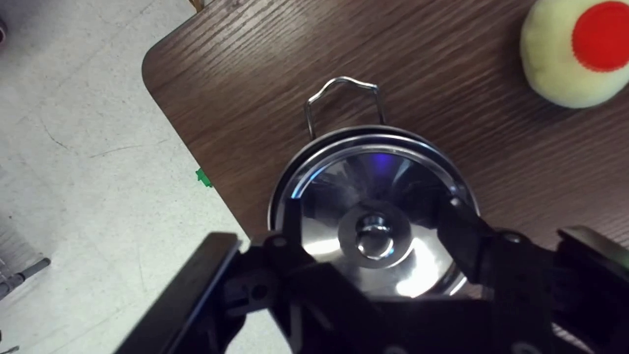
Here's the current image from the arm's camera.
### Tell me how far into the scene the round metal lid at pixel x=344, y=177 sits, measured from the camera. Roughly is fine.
168 mm

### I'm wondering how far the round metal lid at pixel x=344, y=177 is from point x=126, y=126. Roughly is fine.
930 mm

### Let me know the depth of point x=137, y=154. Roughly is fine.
954 mm

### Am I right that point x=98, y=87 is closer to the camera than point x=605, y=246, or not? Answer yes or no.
no

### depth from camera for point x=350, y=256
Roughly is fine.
169 mm

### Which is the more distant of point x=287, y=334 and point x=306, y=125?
point x=306, y=125

